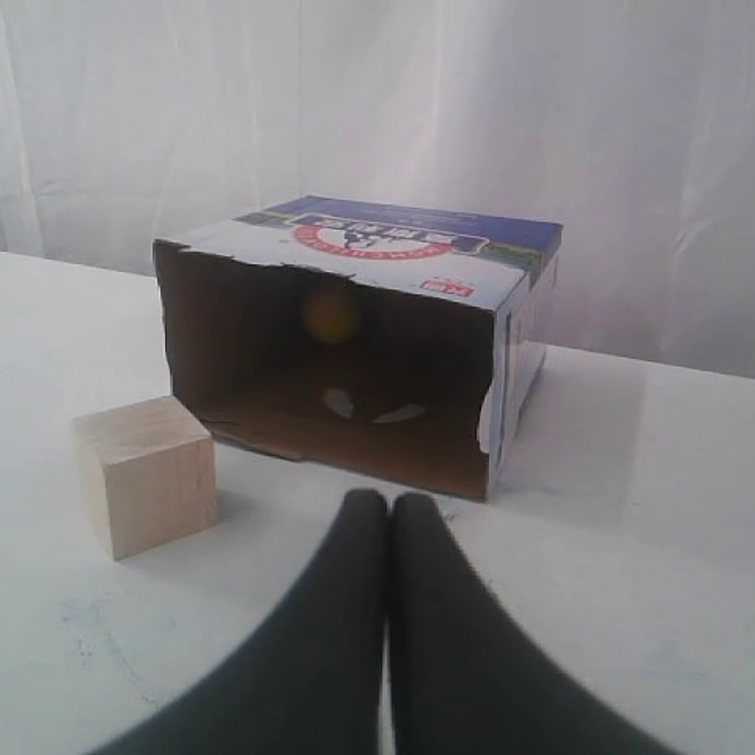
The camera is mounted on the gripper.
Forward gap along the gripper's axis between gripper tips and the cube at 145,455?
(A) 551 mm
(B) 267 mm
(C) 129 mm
B
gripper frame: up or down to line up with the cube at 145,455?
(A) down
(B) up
A
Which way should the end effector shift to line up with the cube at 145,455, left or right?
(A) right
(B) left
B
